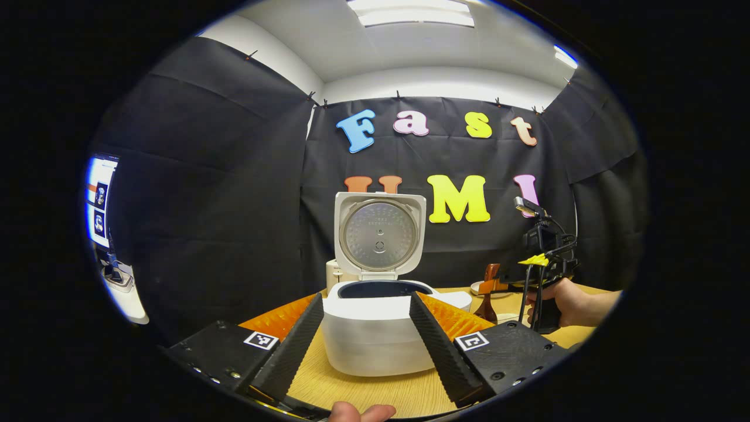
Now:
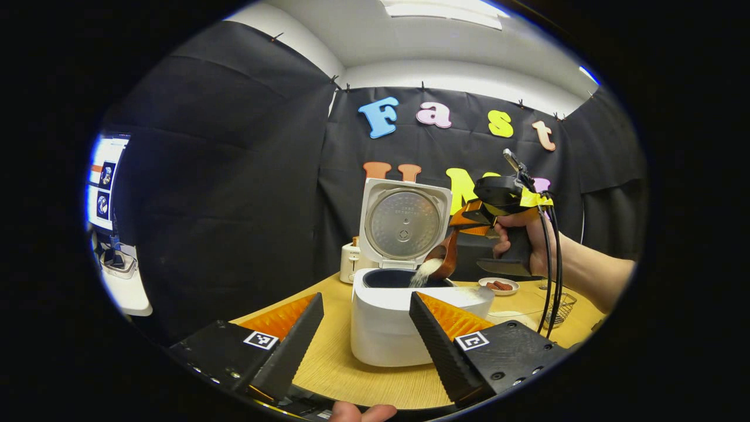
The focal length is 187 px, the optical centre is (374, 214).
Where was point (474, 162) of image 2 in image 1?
[455, 167]
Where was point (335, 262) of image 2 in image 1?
[323, 278]
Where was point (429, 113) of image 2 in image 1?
[406, 123]
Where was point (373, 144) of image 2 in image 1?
[353, 159]
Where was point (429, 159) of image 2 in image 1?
[409, 169]
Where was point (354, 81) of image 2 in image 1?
[332, 96]
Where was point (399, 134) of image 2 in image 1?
[377, 146]
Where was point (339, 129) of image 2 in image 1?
[319, 146]
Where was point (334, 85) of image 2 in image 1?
[311, 102]
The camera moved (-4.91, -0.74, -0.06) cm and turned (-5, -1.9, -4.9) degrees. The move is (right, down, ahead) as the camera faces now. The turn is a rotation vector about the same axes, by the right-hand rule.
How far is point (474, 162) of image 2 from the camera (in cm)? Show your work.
Same point in image 1: (455, 167)
Lens distortion: too large to triangulate
Depth by eye ≈ 88.3 cm
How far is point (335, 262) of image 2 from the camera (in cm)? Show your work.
Same point in image 1: (323, 278)
Lens distortion: too large to triangulate
Depth by eye ≈ 99.0 cm
